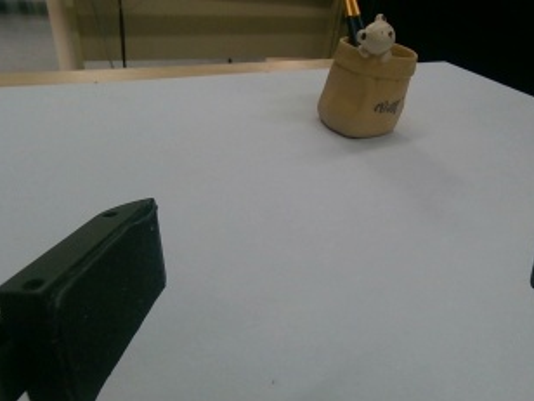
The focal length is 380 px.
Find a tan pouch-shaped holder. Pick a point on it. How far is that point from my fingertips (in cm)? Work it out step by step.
Where the fingertips would meet: pixel (341, 215), depth ≈ 11.2 cm
Tan pouch-shaped holder: pixel (366, 87), depth ≈ 33.2 cm
Ahead = object depth - fingertip depth = 33.2 - 11.2 = 22.0 cm
Right of the fingertips ≈ 4.1 cm
Down from the fingertips ≈ -10.9 cm
Total distance = √(ahead² + right² + down²) = √(22.0² + 4.1² + (-10.9)²) = 24.9 cm
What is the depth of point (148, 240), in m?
0.085
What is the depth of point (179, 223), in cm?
22.3
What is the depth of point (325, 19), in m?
1.871
